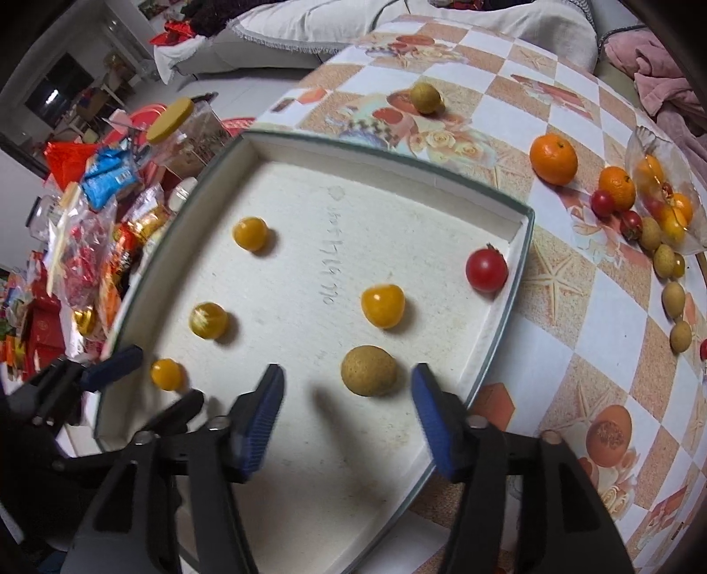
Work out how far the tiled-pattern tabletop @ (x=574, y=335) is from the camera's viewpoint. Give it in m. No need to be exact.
0.12
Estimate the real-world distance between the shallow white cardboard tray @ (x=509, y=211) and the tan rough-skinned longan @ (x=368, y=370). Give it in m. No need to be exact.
0.11
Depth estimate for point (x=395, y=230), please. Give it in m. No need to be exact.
0.16
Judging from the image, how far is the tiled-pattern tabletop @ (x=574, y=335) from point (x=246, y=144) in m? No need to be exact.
0.27
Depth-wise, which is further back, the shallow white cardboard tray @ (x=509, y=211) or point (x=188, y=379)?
point (x=188, y=379)
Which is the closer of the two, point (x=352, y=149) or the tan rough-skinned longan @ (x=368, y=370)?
tan rough-skinned longan @ (x=368, y=370)
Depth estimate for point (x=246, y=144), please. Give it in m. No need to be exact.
0.18
